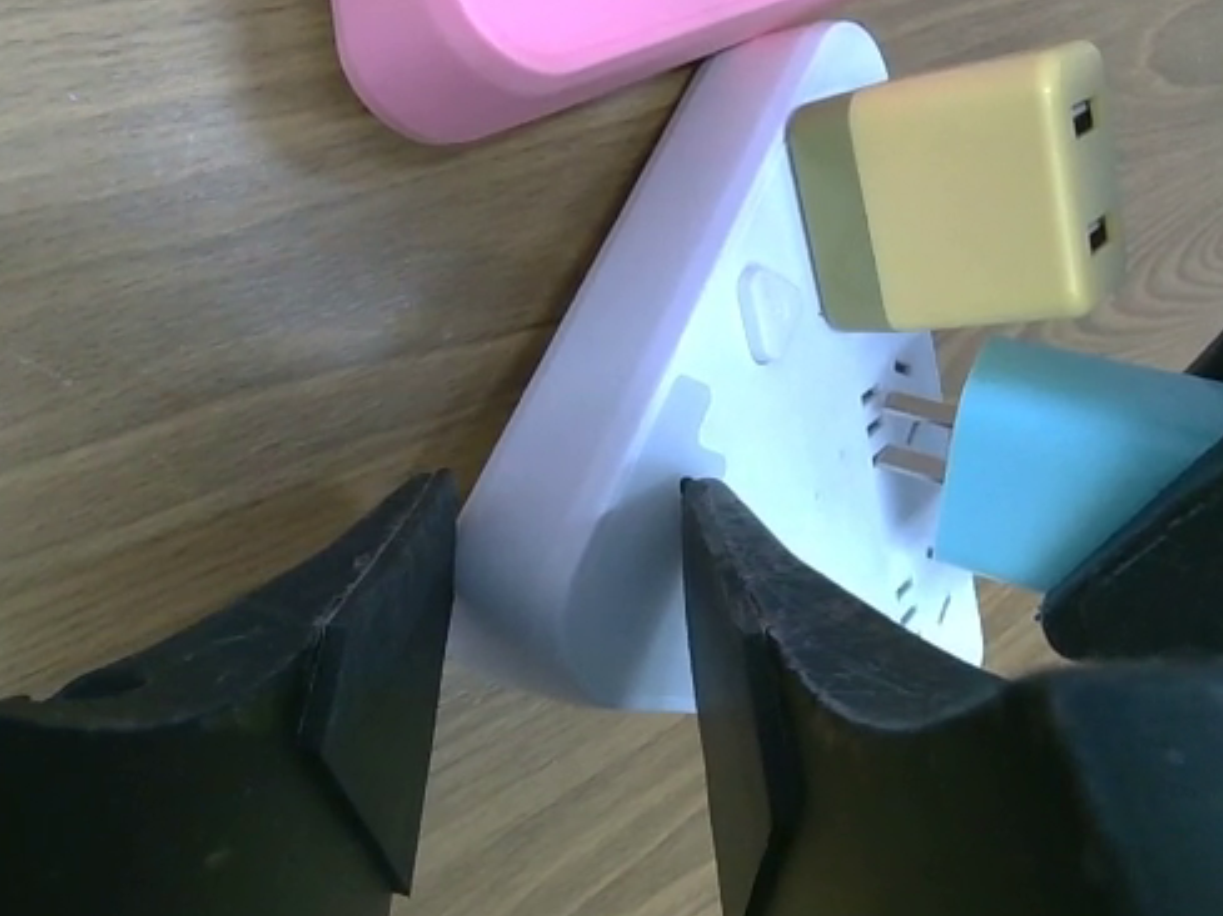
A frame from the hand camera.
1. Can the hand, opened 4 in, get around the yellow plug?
Yes.
